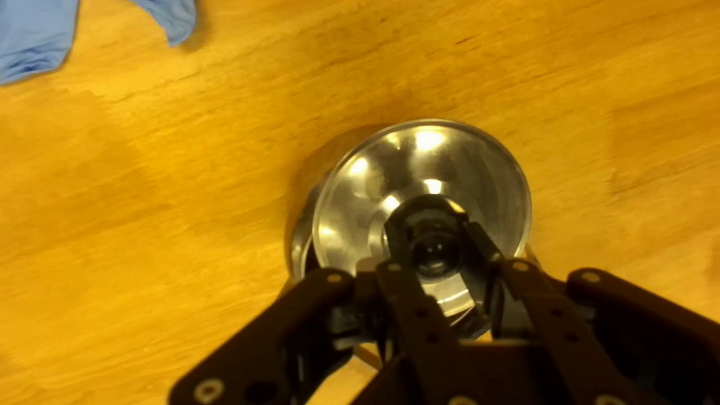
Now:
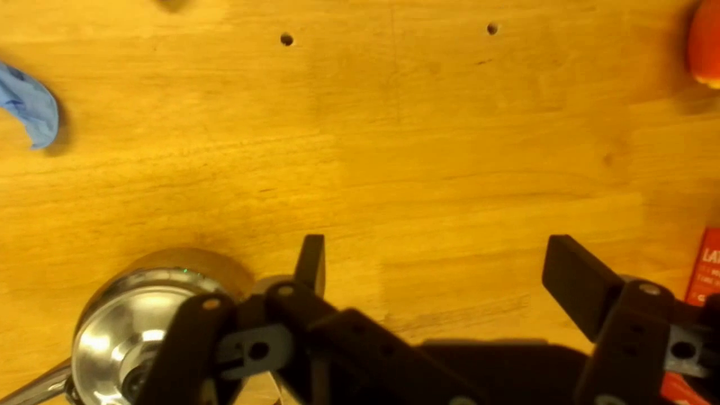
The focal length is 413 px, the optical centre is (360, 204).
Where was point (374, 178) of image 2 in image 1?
out of view
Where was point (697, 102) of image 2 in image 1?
out of view
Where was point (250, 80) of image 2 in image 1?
out of view
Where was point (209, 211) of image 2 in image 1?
[396, 85]
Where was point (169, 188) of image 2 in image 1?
[342, 65]
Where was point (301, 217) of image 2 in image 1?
[512, 69]
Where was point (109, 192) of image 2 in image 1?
[271, 86]
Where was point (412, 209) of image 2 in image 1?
[657, 26]
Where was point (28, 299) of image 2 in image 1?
[212, 231]
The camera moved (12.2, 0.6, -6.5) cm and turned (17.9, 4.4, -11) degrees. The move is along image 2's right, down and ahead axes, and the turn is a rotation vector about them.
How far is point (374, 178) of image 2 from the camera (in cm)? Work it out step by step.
Match in image 1: out of view, so can't triangulate
Depth ≈ 32.9 cm
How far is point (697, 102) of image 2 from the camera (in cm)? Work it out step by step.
Match in image 1: out of view, so can't triangulate
Depth ≈ 36.2 cm
